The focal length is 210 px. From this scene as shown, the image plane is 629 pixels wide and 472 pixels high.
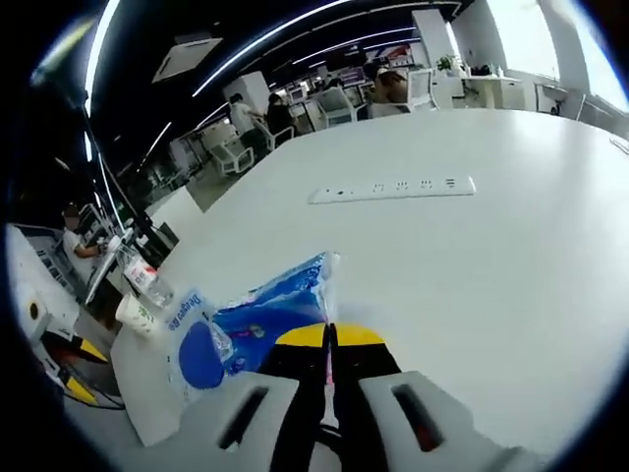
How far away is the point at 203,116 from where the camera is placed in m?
4.05

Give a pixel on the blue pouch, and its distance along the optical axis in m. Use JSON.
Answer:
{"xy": [279, 300], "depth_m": 0.135}

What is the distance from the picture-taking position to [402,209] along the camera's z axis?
11.15 inches

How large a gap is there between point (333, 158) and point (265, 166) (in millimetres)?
338

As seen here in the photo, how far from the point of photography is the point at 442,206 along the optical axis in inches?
10.11

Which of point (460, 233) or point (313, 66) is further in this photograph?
point (313, 66)

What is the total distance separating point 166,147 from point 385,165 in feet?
19.34

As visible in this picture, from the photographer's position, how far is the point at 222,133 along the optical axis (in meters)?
4.25

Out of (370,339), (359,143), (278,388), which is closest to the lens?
(278,388)

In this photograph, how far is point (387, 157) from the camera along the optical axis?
429 millimetres

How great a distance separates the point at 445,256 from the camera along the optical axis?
20.0 centimetres

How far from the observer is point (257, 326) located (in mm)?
142

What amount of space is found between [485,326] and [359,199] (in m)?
0.27

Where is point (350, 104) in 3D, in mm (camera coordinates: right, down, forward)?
(299, -1441, 2065)

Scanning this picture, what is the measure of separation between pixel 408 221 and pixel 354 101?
2.41m

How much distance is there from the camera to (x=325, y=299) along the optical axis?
0.419 feet

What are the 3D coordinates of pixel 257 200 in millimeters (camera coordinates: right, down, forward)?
(-171, -77, 513)

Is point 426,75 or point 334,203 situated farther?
point 426,75
